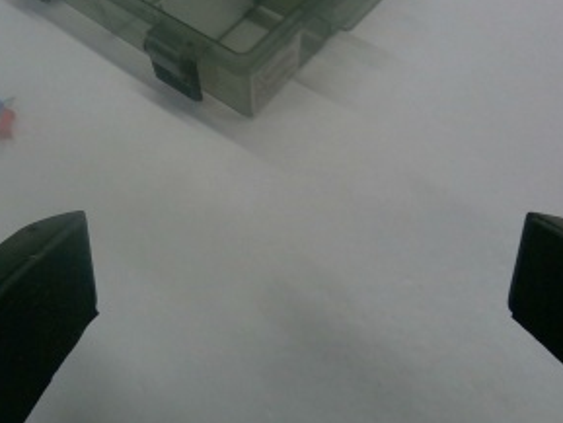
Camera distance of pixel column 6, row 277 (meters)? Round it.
Maybe 0.06 m.
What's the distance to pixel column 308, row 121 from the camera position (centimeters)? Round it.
I'd say 20 cm.
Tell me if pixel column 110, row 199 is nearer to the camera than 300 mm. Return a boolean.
True
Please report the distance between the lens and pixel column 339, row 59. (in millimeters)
It's about 213 mm away.
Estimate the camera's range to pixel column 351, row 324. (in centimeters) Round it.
Its depth is about 16 cm.
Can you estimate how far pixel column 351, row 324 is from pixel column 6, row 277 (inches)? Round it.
My estimate is 5 in.
